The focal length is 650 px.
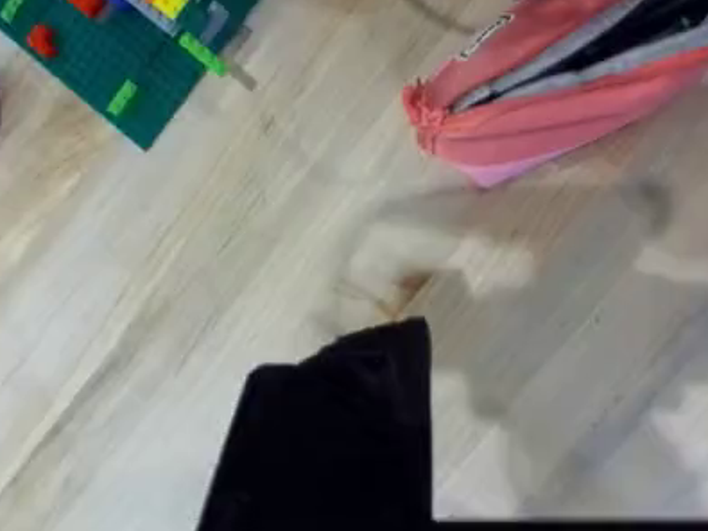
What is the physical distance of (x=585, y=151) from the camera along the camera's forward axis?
1.290 ft

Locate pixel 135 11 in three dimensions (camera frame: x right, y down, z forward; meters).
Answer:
(-0.142, -0.166, 0.454)

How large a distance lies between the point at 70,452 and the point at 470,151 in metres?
0.339

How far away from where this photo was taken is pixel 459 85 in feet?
1.141

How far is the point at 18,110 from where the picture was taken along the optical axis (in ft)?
1.570

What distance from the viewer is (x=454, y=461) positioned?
16.14 inches

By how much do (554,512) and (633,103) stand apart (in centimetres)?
25.0

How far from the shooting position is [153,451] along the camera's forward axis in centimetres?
45.6

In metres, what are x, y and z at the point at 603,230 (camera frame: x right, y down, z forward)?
(0.154, -0.022, 0.390)

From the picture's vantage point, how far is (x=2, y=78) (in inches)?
18.95

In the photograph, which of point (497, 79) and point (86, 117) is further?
point (86, 117)

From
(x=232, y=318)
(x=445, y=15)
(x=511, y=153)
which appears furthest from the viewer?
(x=232, y=318)

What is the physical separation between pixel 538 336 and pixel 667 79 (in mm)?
168

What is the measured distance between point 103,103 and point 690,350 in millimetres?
412

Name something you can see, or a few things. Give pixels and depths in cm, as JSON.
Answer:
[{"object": "green studded plastic baseplate", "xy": [129, 34], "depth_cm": 45.5}]

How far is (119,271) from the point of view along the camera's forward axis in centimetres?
46.2

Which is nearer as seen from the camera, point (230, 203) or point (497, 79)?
point (497, 79)

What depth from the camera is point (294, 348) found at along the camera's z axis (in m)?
0.435
